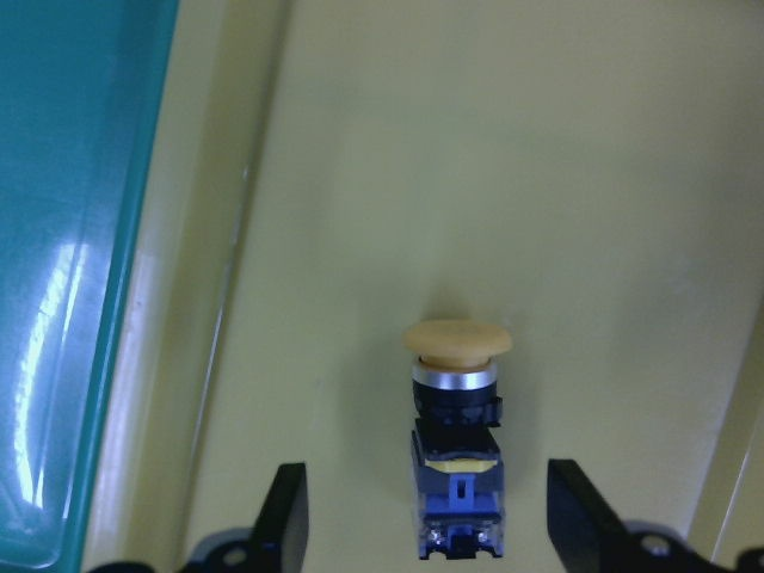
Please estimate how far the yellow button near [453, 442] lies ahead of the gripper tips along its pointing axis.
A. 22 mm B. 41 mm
A
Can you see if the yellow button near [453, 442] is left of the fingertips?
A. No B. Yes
A
